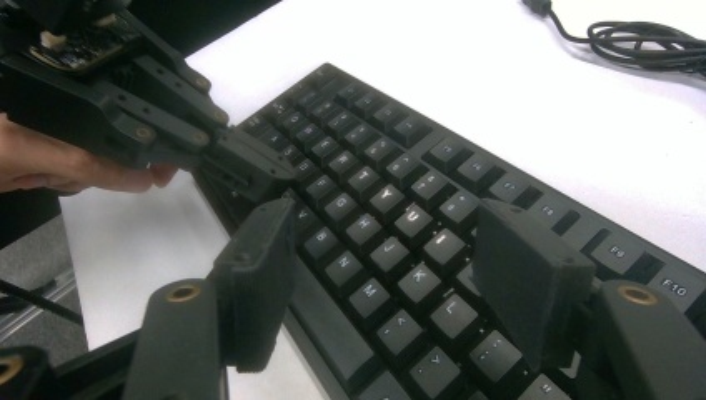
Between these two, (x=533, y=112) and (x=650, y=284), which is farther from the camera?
(x=533, y=112)

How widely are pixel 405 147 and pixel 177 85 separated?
12.2 centimetres

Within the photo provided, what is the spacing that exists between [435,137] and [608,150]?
0.09 metres

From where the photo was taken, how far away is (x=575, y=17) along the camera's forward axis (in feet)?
0.86

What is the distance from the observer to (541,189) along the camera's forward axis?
0.16m

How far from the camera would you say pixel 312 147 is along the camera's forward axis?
21.9cm

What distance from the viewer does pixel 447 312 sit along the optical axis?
0.452 ft

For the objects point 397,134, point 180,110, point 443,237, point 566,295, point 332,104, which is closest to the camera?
point 566,295

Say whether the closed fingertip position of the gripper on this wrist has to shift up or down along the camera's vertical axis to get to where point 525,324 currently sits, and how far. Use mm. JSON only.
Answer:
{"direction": "down", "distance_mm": 20}

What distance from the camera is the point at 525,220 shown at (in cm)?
8.4

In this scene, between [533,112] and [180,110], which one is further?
[533,112]

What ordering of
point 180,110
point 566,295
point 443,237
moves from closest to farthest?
point 566,295 → point 443,237 → point 180,110

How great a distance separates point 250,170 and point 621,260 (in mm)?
160

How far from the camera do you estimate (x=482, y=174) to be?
0.556 feet

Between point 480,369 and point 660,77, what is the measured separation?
0.668ft

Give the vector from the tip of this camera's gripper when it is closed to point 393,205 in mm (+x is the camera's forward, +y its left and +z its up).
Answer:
(61, -11, 4)

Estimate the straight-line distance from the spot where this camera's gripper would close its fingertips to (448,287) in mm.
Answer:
54

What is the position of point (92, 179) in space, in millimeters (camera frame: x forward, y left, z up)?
(164, 119, 10)

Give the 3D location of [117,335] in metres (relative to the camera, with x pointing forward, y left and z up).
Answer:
(0.196, 0.128, -0.074)

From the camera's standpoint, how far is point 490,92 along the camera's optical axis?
0.776ft

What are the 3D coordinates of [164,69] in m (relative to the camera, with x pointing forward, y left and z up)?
(0.181, 0.095, 0.066)

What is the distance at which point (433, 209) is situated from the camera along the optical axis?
170mm

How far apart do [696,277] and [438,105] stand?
0.16 metres

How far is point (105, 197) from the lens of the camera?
274mm

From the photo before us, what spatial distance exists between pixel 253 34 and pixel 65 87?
27.8 centimetres

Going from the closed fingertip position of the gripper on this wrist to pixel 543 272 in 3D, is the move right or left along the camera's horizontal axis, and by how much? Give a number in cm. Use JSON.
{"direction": "right", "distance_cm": 2.8}

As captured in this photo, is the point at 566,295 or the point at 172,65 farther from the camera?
the point at 172,65
